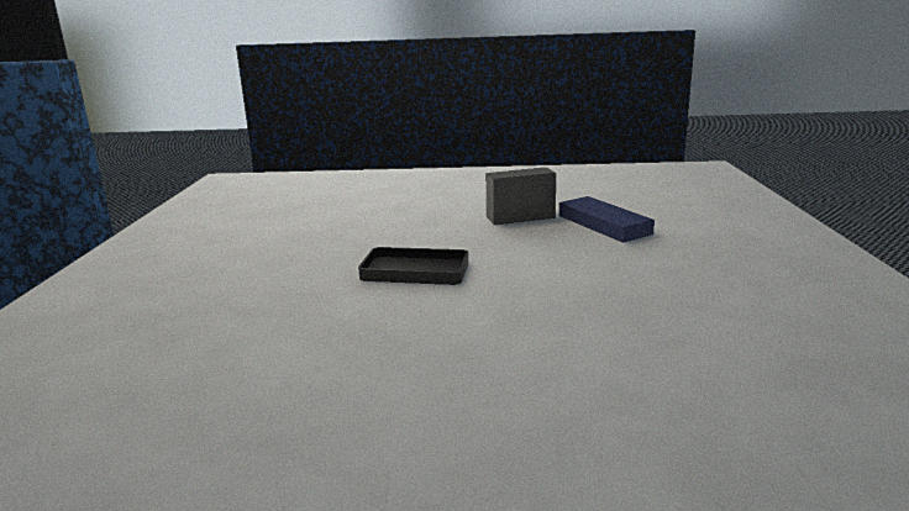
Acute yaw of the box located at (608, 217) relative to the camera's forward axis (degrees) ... 29
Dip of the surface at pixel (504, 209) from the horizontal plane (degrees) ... 90
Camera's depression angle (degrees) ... 22
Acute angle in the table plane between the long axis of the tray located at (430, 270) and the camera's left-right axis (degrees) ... 10
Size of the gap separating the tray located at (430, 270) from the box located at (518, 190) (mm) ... 116
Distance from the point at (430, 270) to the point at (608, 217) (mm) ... 238
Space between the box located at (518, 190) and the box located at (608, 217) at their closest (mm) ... 7
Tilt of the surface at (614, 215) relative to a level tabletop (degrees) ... 1
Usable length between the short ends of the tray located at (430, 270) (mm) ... 101
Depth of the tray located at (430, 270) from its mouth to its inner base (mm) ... 11
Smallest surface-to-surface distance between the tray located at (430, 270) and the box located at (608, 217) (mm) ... 172
